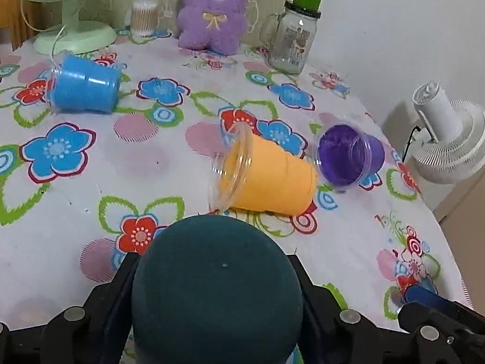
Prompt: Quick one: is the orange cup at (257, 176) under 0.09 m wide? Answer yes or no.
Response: yes

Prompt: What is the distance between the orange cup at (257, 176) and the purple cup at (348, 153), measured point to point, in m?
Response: 0.175 m

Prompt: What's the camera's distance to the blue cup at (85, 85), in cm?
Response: 29.2 cm

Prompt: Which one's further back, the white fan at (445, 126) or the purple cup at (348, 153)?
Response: the white fan

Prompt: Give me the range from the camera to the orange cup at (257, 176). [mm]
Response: 221 mm

